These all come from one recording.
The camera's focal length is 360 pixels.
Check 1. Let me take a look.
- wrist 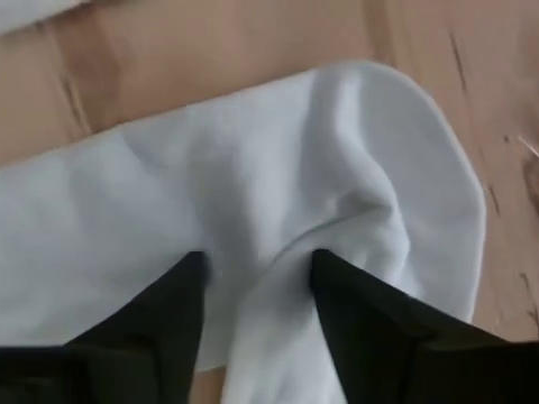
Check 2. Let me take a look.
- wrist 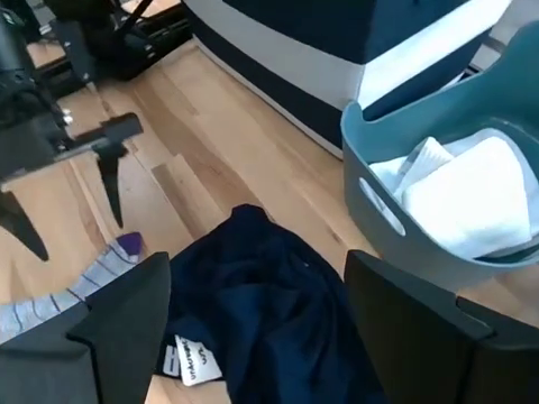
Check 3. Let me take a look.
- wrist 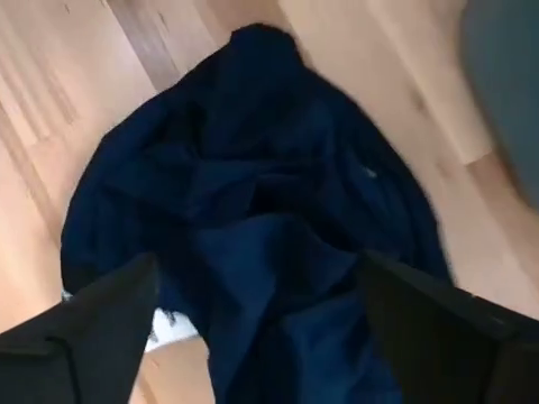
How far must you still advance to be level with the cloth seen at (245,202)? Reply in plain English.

Roughly 4.9 cm ahead of the tips.

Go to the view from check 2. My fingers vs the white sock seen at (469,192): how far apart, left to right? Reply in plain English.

About 21.3 cm right, I think.

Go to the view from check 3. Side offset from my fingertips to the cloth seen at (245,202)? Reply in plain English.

Roughly 0.3 cm left for the cloth seen at (245,202).

